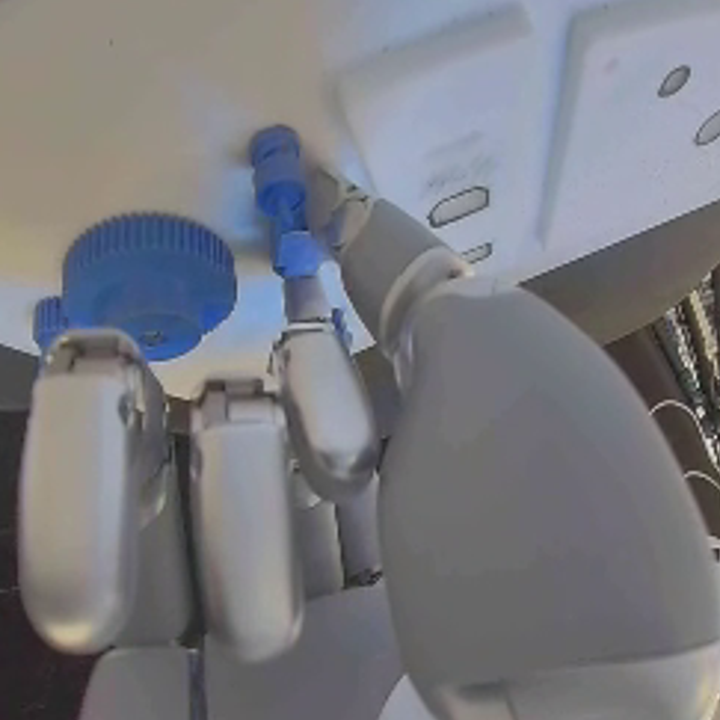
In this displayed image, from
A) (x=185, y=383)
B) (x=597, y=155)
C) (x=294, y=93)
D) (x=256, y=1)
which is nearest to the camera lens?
(x=256, y=1)

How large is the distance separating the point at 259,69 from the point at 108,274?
0.068 metres

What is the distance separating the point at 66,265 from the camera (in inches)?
4.50

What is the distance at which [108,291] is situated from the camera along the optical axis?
0.112 meters

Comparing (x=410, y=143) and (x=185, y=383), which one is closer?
(x=410, y=143)

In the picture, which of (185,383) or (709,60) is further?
(185,383)

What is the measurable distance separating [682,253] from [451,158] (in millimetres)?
317

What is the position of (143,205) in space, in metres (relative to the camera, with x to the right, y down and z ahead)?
(-0.066, -0.036, 0.109)

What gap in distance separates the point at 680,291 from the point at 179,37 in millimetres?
574

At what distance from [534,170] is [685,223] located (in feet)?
0.655

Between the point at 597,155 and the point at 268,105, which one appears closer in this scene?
the point at 268,105

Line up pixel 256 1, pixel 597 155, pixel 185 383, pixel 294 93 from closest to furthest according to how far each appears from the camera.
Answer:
pixel 256 1 < pixel 294 93 < pixel 597 155 < pixel 185 383

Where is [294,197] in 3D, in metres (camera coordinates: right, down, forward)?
(-0.018, -0.035, 0.103)

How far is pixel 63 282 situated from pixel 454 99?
0.134 metres

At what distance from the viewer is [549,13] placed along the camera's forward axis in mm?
81

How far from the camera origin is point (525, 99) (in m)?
0.102

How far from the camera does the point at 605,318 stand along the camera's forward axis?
405 millimetres

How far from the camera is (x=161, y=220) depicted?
4.47 inches

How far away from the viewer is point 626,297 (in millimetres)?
353

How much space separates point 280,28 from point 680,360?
2.547 ft

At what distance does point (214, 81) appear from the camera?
83mm

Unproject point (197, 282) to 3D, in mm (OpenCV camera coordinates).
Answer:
(-54, -20, 126)

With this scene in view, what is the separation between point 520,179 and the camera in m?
0.134
